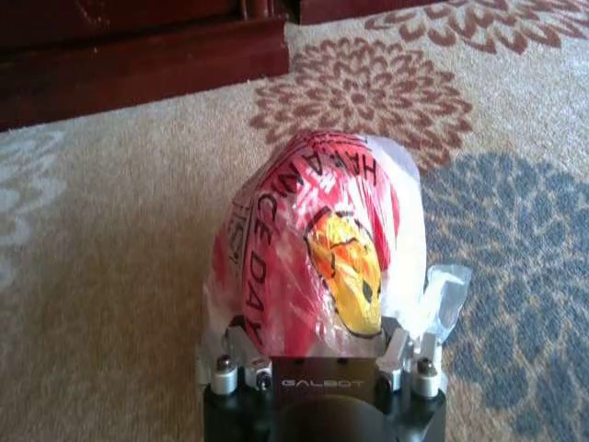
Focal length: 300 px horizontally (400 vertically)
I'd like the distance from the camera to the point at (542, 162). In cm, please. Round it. 35 centimeters
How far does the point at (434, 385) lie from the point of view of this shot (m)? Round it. 0.12 meters
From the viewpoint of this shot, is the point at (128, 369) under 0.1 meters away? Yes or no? no
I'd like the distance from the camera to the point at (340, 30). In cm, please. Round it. 56 centimeters
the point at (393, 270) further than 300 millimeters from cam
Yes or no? no
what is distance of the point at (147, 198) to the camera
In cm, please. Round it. 35 centimeters
